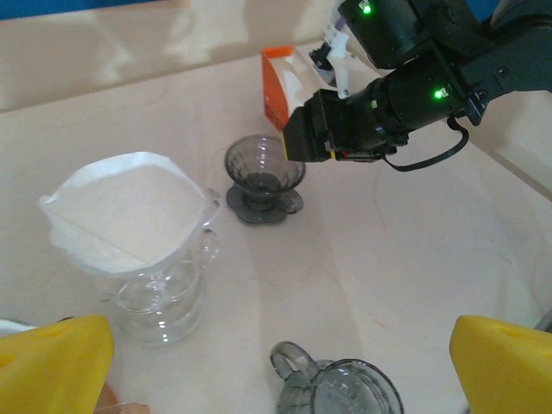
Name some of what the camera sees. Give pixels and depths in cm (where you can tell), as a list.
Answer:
- clear glass holder [159, 297]
- white filter [120, 207]: 25.4 cm

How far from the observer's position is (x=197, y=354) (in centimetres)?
35.9

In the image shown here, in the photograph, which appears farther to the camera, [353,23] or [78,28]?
[78,28]

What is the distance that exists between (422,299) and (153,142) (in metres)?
0.458

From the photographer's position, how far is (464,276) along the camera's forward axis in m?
0.470

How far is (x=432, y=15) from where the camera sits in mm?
236

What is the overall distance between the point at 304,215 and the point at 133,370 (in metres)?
0.287

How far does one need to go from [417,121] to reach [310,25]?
0.650 m

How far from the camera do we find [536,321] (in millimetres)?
442

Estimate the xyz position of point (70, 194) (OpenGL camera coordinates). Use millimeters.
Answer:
(-146, 9, -239)

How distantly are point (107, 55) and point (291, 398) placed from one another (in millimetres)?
601

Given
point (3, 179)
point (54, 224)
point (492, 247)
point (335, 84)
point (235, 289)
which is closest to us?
point (54, 224)

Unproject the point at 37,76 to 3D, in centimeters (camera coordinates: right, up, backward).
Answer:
(-38.4, 20.9, -53.9)

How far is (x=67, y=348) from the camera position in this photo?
0.077m

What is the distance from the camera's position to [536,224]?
554mm

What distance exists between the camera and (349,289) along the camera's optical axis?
17.01 inches

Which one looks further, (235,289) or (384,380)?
(235,289)

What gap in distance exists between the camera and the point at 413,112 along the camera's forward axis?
279 mm
